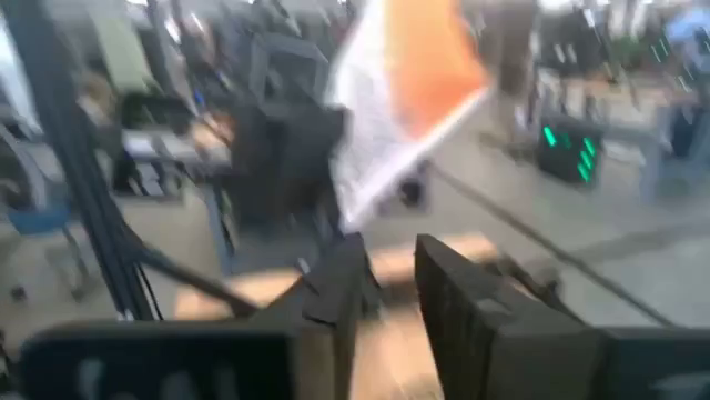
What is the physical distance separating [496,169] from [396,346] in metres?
3.625

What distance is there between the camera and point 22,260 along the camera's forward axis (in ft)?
8.444

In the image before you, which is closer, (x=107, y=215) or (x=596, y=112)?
(x=107, y=215)

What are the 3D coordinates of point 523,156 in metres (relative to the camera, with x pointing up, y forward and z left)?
(0.503, 4.075, -1.882)

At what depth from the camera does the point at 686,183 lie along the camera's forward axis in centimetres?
332.3

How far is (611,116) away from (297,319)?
4166 millimetres

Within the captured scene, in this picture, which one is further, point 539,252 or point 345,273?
point 539,252

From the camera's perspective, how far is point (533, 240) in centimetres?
259.6

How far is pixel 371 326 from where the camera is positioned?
679mm

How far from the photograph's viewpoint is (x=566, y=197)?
3.229 metres

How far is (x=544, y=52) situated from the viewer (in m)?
3.995

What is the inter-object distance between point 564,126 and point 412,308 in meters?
3.601

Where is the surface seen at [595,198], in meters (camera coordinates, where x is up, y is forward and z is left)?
(0.021, 3.179, -2.114)

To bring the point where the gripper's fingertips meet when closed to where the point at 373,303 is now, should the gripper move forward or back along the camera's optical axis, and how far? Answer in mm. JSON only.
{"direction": "forward", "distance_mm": 596}

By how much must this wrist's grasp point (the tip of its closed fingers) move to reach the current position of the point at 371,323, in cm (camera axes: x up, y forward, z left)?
(-21.5, 57.6, -1.7)

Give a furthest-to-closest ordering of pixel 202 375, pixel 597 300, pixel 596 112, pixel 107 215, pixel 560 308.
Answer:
pixel 596 112
pixel 597 300
pixel 560 308
pixel 107 215
pixel 202 375

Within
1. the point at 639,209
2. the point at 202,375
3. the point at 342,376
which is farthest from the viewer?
the point at 639,209

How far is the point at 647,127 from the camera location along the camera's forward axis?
3143 millimetres

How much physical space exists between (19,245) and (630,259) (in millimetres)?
4423

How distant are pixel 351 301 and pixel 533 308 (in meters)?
0.039

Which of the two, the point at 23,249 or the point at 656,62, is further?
the point at 656,62

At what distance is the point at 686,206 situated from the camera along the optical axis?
2968mm

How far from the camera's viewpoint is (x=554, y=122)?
368.5cm

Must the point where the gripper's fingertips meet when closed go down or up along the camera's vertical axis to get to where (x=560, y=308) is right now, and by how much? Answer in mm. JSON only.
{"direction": "down", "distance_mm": 187}

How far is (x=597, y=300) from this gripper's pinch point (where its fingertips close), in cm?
245.2

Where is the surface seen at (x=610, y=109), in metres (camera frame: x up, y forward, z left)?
(0.856, 3.364, -2.388)

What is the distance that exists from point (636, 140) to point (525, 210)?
1.249 m
